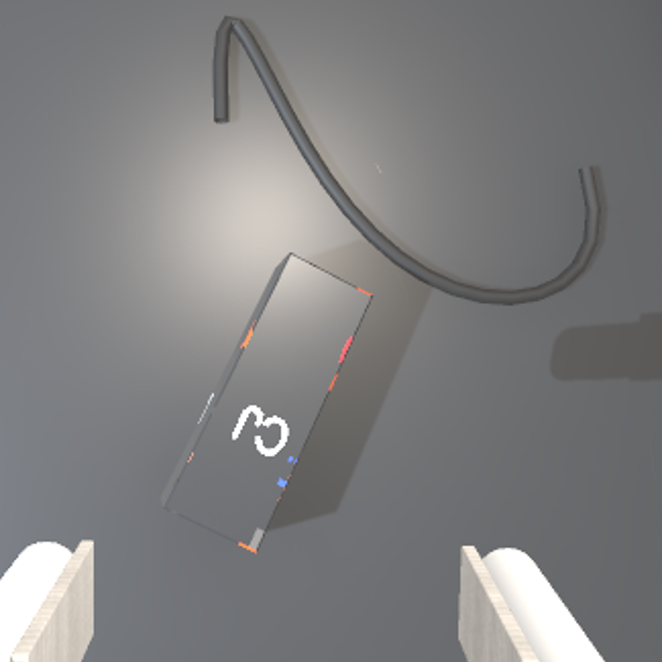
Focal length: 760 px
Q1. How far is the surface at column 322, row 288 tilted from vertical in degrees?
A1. 90°

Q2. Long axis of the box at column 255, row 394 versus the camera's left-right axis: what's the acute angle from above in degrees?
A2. 65°

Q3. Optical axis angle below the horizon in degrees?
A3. 74°

